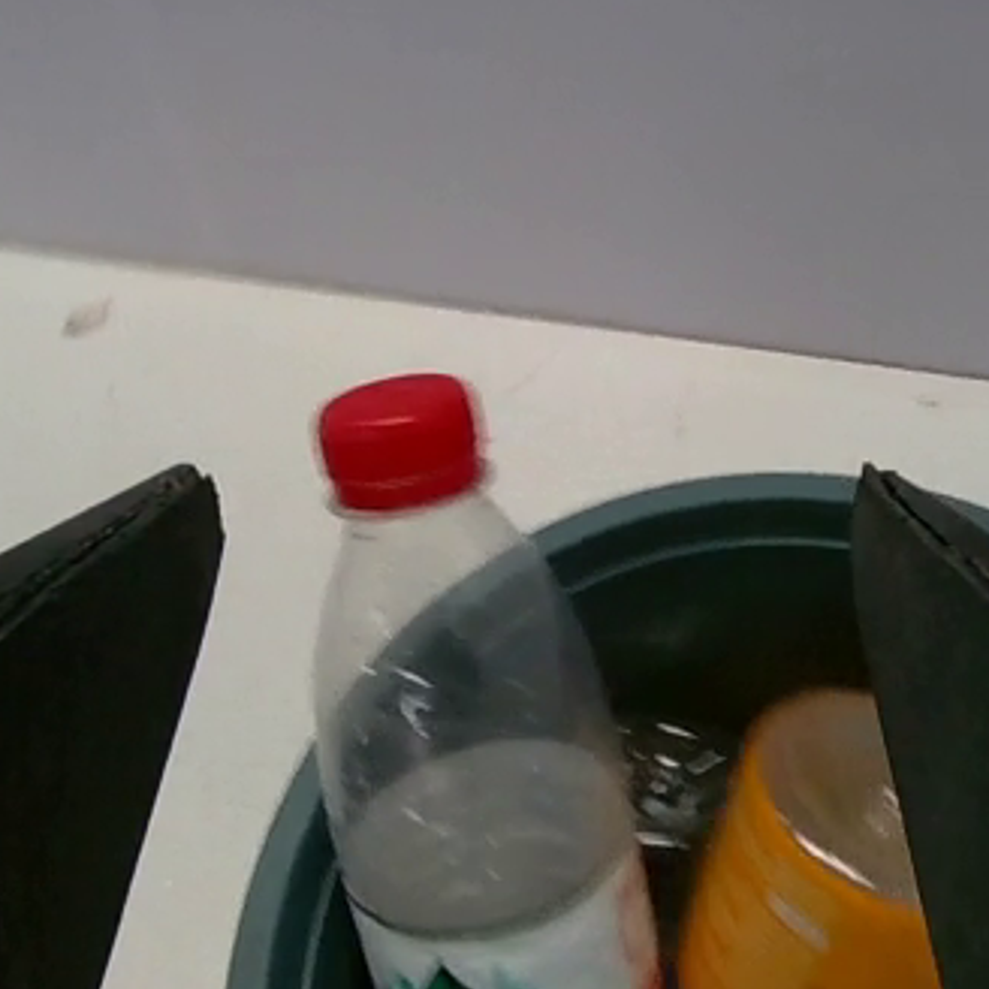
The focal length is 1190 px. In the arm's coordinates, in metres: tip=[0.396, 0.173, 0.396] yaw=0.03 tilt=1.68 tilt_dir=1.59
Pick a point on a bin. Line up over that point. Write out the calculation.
Bin: pixel (698, 574)
Spot straight below the gripper: (629, 889)
Error right in the image ≈ 0.018 m
Error up in the image ≈ 0.101 m
Image right, in the arm's axes = (cos(yaw), sin(yaw)) = (cos(0.03), sin(0.03)) = (1.000, 0.030)
Image up, in the arm's axes = (-sin(yaw), cos(yaw)) = (-0.030, 1.000)
Move = error right × image right + error up × image up = 0.018 × (1.000, 0.030) + 0.101 × (-0.030, 1.000) = (0.015, 0.102) m
New position = tip + move = (0.396, 0.173) + (0.015, 0.102) = (0.411, 0.275) m
Distance to move = √(0.015² + 0.102²) = 0.103 m
Lined up before moving (within 0.02 m)? 0.103 ≥ 0.02, so no
